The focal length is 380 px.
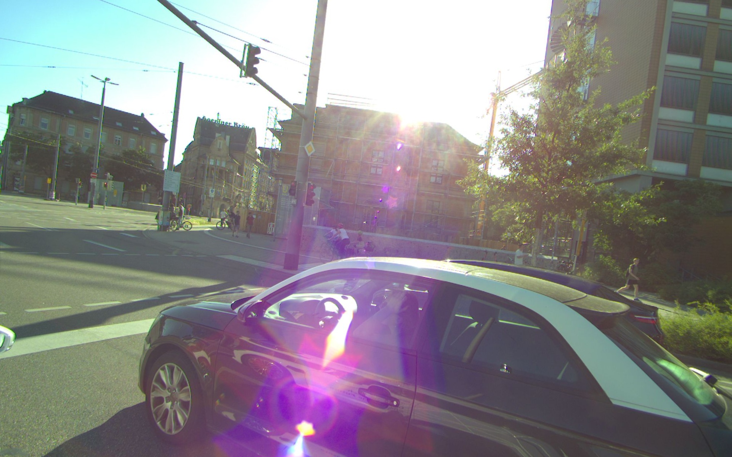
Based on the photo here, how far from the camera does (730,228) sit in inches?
915

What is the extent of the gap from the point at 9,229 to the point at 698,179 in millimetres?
38577

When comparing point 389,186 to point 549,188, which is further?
point 389,186

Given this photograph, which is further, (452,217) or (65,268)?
(452,217)

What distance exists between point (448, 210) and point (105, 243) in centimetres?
3009

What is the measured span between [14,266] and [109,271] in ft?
5.49

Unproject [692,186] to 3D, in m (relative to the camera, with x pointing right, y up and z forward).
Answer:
(19.51, 2.99, 22.56)

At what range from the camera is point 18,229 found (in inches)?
578

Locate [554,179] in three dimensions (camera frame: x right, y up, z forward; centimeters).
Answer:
(431, 131, 870)

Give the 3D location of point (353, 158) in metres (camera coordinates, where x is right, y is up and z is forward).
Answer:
(-1.36, 7.71, 37.36)

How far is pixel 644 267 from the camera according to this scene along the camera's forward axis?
2459 cm

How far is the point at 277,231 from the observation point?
29512mm

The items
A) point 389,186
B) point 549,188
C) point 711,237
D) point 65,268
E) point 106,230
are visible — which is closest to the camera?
point 65,268

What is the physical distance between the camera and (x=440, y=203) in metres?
38.2

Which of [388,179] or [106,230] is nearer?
[106,230]

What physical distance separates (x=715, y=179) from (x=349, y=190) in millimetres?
28412

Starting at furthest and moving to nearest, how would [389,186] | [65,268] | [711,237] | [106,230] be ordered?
[389,186] → [711,237] → [106,230] → [65,268]

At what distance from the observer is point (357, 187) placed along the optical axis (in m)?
37.4

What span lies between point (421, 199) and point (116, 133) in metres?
73.1

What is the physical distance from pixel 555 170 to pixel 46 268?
11405 mm

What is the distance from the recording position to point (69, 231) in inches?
663

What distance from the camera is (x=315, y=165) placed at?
3831 centimetres

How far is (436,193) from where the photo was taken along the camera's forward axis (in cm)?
3696
